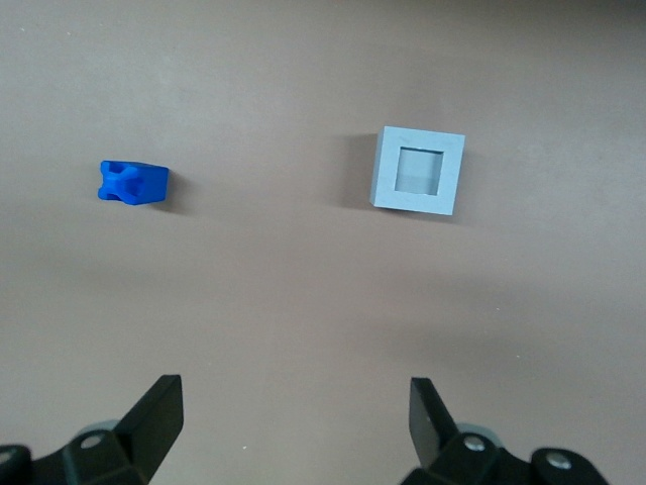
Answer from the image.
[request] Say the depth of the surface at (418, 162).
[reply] It's 446 mm away.
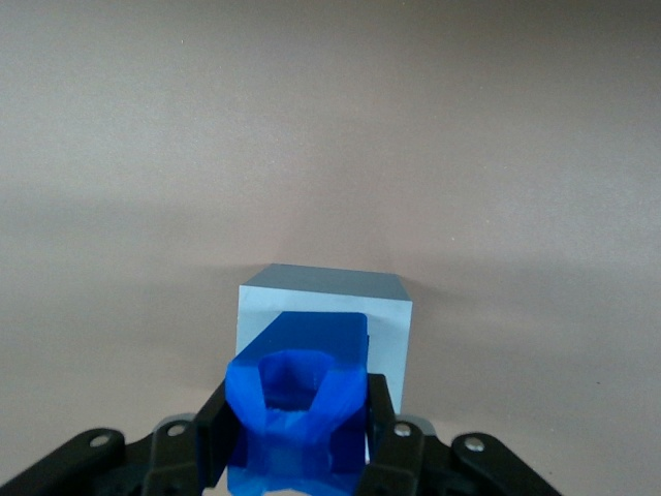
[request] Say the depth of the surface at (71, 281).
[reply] It's 289 mm away.
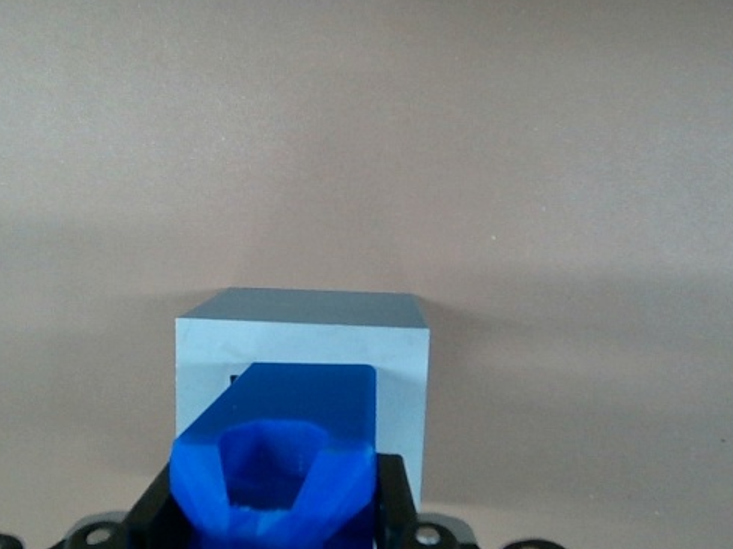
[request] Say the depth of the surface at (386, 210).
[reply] It's 274 mm away.
